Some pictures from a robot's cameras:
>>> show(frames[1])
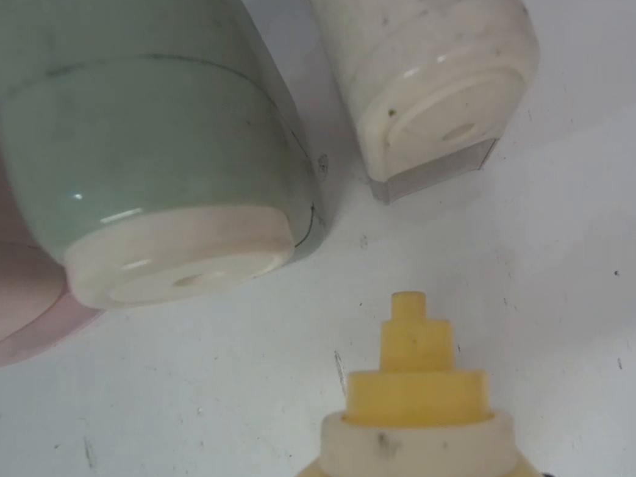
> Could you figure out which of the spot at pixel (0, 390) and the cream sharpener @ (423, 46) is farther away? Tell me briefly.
the spot at pixel (0, 390)
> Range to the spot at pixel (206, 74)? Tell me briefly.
9.1 cm.
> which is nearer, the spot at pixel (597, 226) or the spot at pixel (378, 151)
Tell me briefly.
That would be the spot at pixel (378, 151).
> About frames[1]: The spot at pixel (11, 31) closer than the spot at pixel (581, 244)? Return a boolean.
true
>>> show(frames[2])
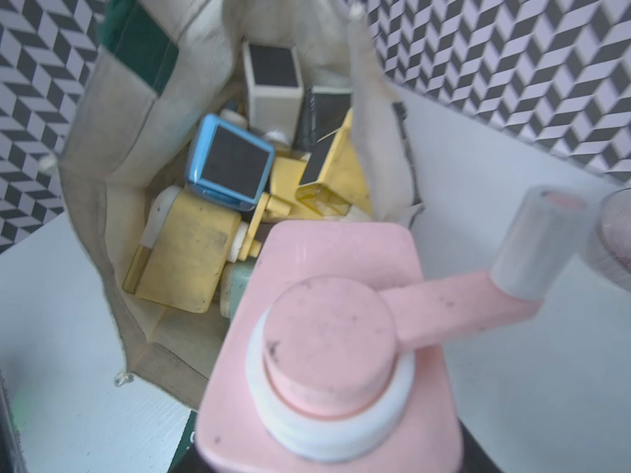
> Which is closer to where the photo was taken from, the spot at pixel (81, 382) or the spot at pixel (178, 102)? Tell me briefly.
Looks like the spot at pixel (178, 102).
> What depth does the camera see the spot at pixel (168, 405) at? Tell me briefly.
Roughly 27.6 cm from the viewpoint.
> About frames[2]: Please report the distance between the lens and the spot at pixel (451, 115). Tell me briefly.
Its depth is about 48.0 cm.
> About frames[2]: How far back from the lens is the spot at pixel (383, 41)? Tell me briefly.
The camera is 51.0 cm from the spot at pixel (383, 41).
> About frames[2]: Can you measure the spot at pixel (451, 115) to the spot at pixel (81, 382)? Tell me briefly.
That's roughly 64.9 cm.
